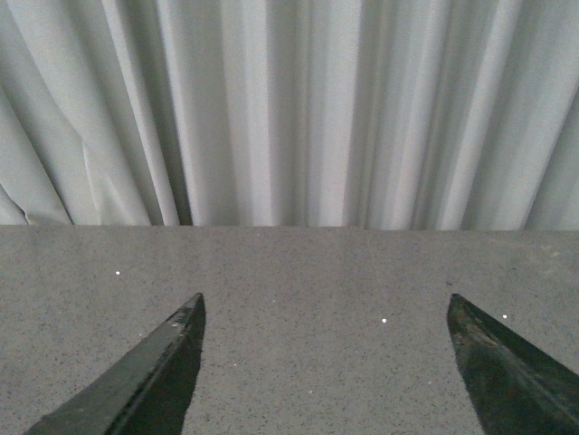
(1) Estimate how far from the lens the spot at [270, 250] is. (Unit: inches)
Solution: 24.1 inches
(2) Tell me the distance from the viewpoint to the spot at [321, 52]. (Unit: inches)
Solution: 22.0 inches
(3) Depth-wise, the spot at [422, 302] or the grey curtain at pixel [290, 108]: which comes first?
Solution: The spot at [422, 302]
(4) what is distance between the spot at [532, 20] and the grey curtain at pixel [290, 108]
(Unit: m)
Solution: 0.374 metres
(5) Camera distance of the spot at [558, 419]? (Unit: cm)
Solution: 6.5 centimetres
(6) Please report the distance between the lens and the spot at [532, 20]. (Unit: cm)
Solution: 51.6 centimetres
